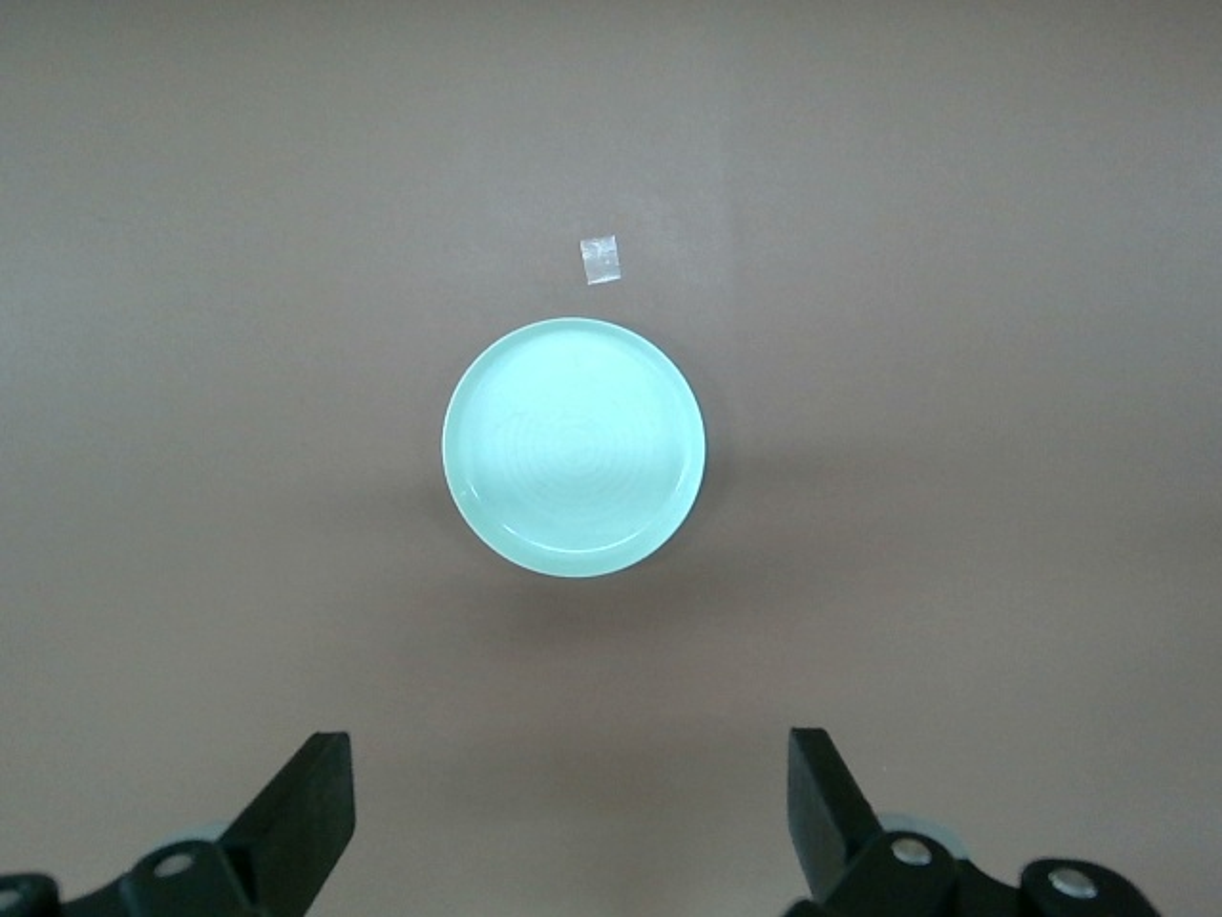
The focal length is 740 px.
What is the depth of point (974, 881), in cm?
10.3
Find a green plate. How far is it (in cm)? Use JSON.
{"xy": [575, 428], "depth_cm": 53.3}
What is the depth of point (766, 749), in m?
0.579
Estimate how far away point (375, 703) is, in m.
0.573
